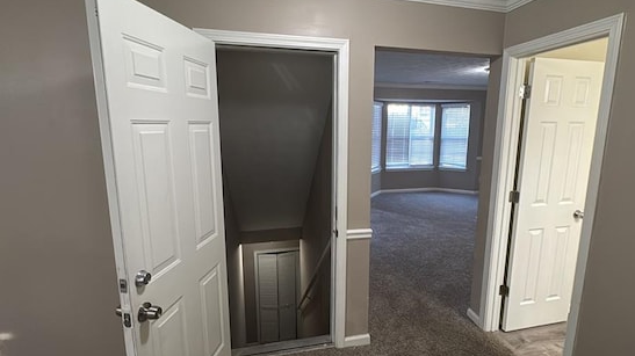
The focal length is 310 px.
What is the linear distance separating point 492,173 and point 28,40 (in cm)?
279

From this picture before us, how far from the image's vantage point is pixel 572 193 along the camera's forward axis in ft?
7.20

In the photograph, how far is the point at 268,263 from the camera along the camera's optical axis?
4614 mm

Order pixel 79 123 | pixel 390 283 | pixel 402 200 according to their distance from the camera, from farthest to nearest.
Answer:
pixel 402 200 → pixel 390 283 → pixel 79 123

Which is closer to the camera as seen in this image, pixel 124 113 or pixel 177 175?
pixel 124 113

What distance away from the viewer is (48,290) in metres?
1.76

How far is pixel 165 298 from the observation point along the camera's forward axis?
4.45 feet

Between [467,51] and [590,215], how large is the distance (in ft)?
3.94

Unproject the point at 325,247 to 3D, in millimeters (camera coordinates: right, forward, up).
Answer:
(98, 3412, -763)

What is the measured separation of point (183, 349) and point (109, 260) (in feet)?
2.26

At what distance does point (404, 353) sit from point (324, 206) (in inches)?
64.8

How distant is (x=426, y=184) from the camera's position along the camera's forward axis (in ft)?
24.5

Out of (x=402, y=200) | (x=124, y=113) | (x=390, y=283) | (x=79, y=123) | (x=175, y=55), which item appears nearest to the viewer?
(x=124, y=113)

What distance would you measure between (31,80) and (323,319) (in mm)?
3422

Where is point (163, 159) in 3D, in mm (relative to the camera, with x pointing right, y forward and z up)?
(-634, 1326, 77)

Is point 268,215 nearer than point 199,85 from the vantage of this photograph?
No

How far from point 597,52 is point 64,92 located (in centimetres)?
333

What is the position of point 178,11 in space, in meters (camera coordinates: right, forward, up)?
(-0.73, 1.68, 0.88)

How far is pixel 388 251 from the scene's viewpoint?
12.9ft

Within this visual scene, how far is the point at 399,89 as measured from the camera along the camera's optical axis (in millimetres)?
6662

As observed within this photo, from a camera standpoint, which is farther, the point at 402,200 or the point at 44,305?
the point at 402,200

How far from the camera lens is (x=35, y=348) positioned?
71.2 inches

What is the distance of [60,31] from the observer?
1.59 meters
